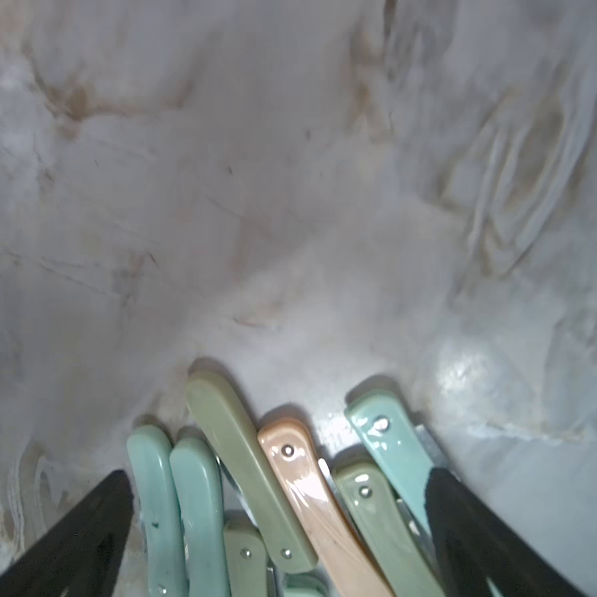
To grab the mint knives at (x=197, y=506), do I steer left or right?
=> Left, as far as I can tell.
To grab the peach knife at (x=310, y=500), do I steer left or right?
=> Right, as far as I can tell.
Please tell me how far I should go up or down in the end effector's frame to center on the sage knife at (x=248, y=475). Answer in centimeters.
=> In the tool frame, the vertical correction needed to align with the sage knife at (x=248, y=475) is 4.8 centimeters down.
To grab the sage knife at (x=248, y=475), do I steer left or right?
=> Left, as far as I can tell.
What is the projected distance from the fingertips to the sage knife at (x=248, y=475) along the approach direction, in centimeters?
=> Looks like 4.0 centimeters.
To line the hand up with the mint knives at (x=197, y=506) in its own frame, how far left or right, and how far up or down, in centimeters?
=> It's 4.1 centimeters left and 7.1 centimeters down in the gripper's frame.
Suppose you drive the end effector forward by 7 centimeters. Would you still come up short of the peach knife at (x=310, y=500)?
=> nope
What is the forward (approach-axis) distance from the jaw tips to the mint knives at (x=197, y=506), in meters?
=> Roughly 0.041 meters ahead of the tips.
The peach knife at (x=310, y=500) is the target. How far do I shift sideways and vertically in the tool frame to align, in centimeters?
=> Shift 1.3 centimeters right and 5.4 centimeters down.
